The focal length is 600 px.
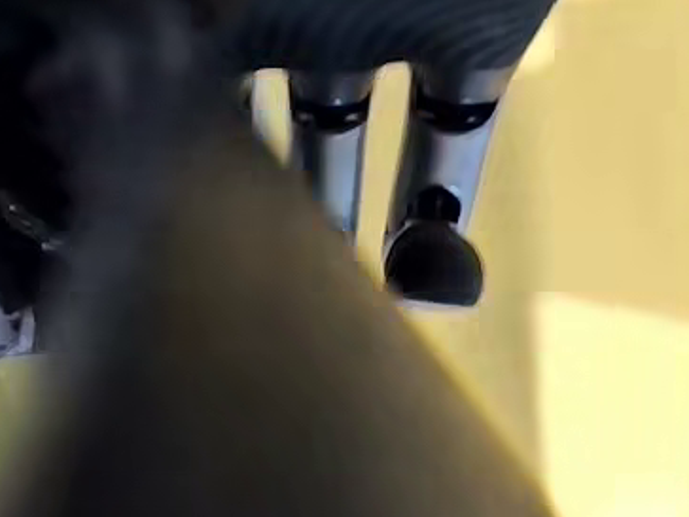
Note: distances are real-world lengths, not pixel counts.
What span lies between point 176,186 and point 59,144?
0.042 ft

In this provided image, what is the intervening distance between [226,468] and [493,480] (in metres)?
0.035

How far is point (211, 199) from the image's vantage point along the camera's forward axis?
0.070 meters

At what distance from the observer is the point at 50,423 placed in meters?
0.056

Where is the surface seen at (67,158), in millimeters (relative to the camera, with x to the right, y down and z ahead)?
(-30, -11, 65)

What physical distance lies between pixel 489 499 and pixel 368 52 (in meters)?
0.056

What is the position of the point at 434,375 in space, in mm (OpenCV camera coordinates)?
(12, 15, 77)

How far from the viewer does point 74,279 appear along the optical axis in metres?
0.067

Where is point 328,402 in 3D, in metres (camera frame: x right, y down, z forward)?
(-0.002, 0.015, 0.063)

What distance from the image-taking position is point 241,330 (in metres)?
0.063

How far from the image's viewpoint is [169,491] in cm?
5.0

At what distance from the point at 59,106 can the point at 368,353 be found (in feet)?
0.138

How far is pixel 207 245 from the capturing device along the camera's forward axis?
6.8 cm

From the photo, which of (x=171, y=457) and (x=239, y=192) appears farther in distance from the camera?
(x=239, y=192)

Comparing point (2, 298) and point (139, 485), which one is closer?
point (139, 485)

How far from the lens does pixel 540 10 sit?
83 millimetres

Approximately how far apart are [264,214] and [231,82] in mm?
16

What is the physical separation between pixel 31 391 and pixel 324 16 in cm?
5.4

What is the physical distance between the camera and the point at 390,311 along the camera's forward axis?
7.8cm

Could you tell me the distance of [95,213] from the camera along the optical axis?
6.7cm
